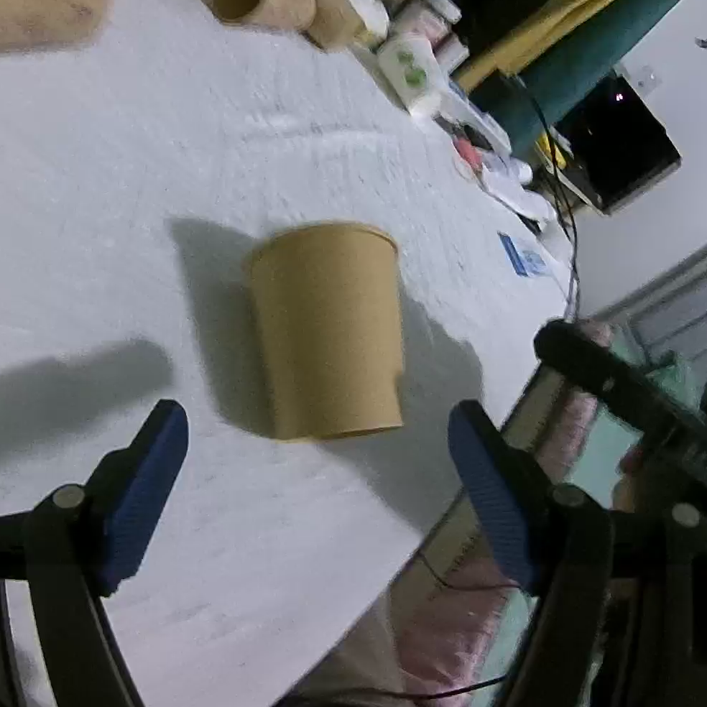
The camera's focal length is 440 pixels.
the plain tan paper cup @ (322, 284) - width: 5.9 cm
